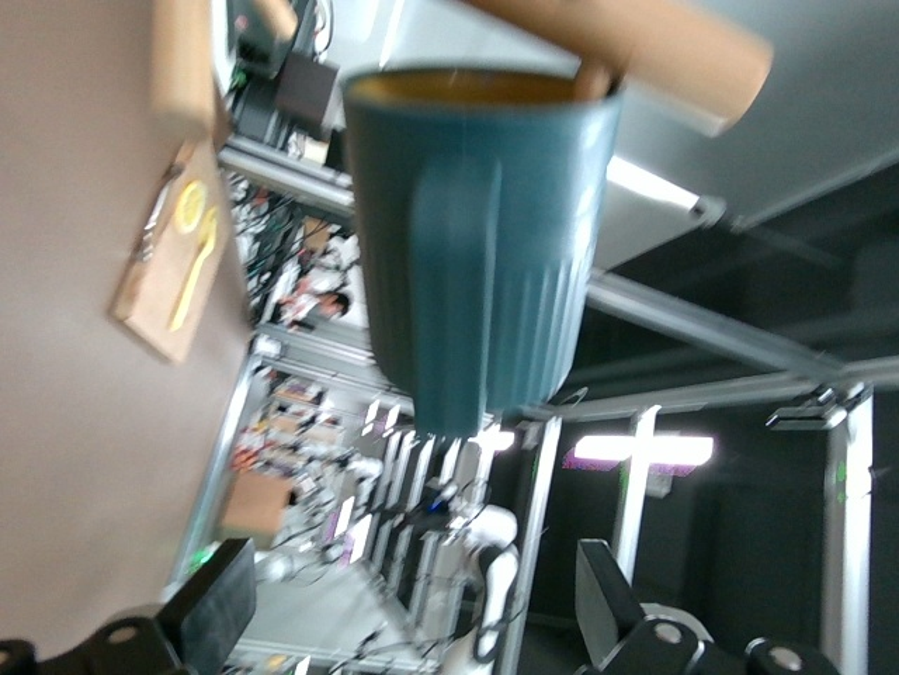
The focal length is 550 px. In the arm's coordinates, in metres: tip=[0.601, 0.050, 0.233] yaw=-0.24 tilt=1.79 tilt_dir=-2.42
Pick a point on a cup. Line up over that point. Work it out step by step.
Cup: at (471, 238)
Where the gripper would land: left of the image
Offset right in the image ≈ 0.080 m
Offset up in the image ≈ -0.046 m
Image right, in the arm's axes = (cos(yaw), sin(yaw)) = (cos(-0.24), sin(-0.24)) = (0.971, -0.238)
Image up, in the arm's axes = (-sin(yaw), cos(yaw)) = (0.238, 0.971)
Move = offset right × image right + offset up × image up = 0.080 × (0.971, -0.238) + (-0.046) × (0.238, 0.971) = (0.067, -0.064) m
New position = tip + move = (0.601, 0.050) + (0.067, -0.064) = (0.668, -0.014) m
Distance to move = √(0.067² + (-0.064)²) = 0.093 m
Lined up to begin with (within 0.02 m)? 0.093 ≥ 0.02, so no
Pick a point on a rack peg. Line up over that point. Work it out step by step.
Rack peg: at (660, 44)
Where the gripper would land: left of the image
Offset right in the image ≈ 0.135 m
Offset up in the image ≈ -0.077 m
Image right, in the arm's axes = (cos(yaw), sin(yaw)) = (cos(-0.24), sin(-0.24)) = (0.971, -0.238)
Image up, in the arm's axes = (-sin(yaw), cos(yaw)) = (0.238, 0.971)
Move = offset right × image right + offset up × image up = 0.135 × (0.971, -0.238) + (-0.077) × (0.238, 0.971) = (0.113, -0.107) m
New position = tip + move = (0.601, 0.050) + (0.113, -0.107) = (0.714, -0.057) m
Distance to move = √(0.113² + (-0.107)²) = 0.156 m
Lined up to begin with (within 0.02 m)? 0.156 ≥ 0.02, so no
